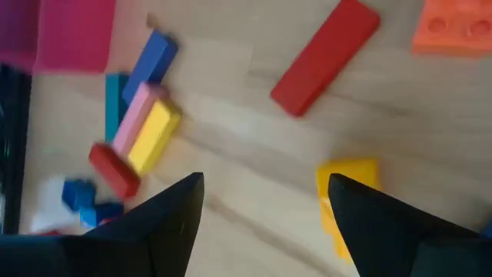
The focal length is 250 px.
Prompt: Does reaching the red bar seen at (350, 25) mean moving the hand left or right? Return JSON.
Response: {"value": "right"}

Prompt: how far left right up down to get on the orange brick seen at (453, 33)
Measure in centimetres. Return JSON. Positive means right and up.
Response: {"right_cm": 8.7, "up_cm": 6.3}

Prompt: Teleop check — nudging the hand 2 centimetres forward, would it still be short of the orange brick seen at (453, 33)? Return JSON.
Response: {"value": true}

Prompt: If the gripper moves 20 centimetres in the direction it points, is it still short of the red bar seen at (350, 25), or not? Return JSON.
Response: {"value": false}

